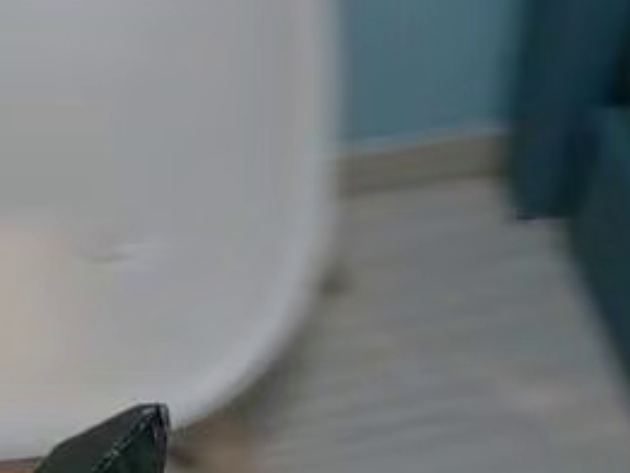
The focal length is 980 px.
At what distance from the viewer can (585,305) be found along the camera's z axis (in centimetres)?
103.2

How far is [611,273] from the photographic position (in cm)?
94.4

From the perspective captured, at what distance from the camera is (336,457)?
91.6cm

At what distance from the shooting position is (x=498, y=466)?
905mm

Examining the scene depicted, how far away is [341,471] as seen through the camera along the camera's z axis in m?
0.906

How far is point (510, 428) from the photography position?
935 mm

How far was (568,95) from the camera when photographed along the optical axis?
91.4cm

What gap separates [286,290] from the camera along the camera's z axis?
1.642 ft

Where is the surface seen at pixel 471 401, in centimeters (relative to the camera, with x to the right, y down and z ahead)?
(15.7, 16.5, 95.8)

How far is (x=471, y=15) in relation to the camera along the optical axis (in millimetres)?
970
